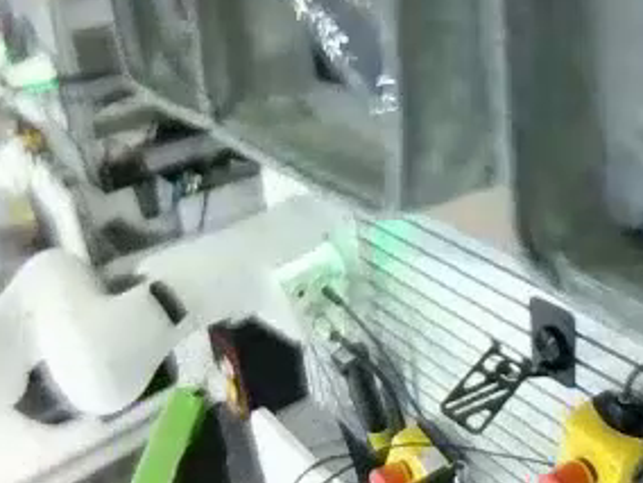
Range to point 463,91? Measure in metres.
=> Around 0.415 metres.
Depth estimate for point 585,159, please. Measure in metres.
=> 0.404 metres, roughly.
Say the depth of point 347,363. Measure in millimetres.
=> Its depth is about 1076 millimetres.
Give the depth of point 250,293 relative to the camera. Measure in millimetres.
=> That's 1024 millimetres.
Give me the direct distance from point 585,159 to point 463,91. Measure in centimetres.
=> The distance is about 7.3 centimetres.
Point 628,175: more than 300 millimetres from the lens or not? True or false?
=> true
